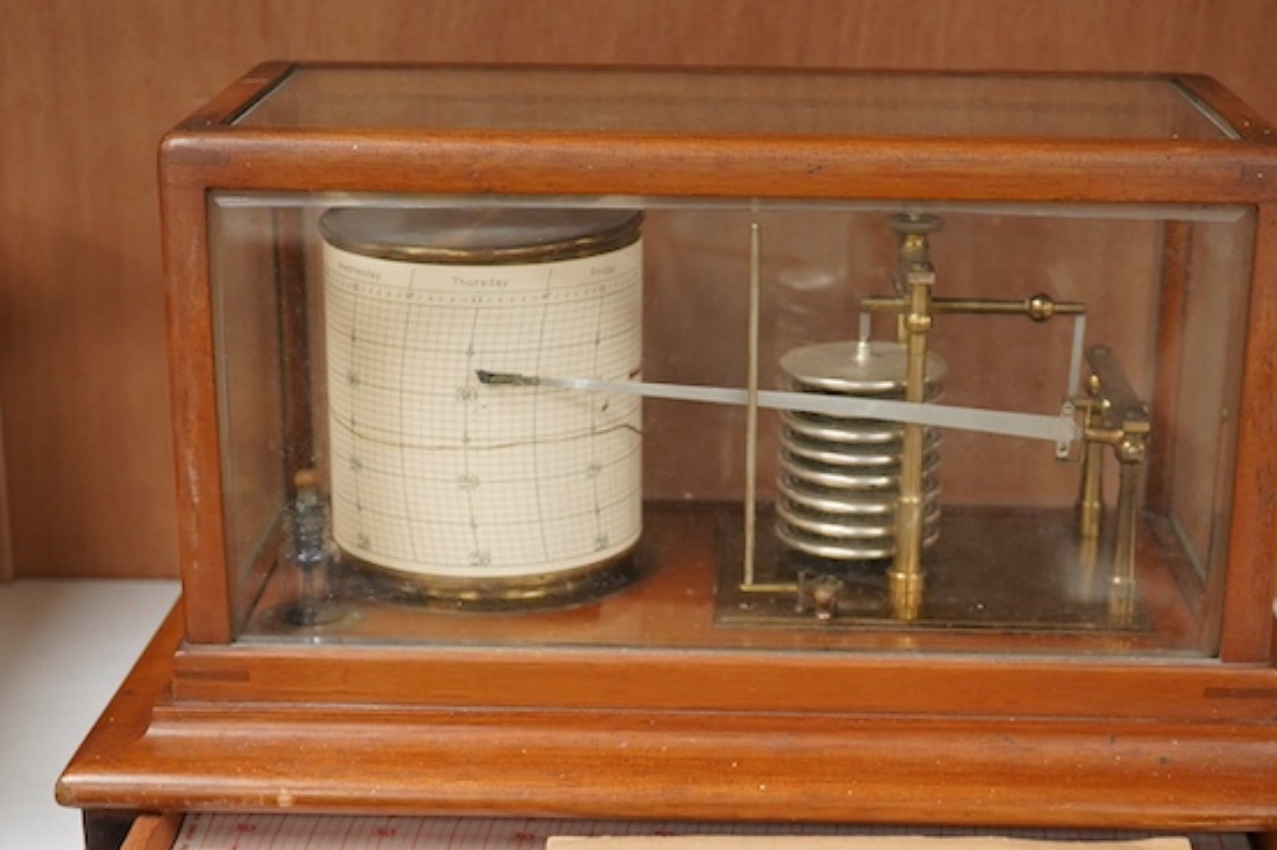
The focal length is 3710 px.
- Tell me how wide the chart drum is.
- It's about 0.085 m across.
- How long is the glass top panel @ [733, 100] physically?
- 0.277 m, roughly.
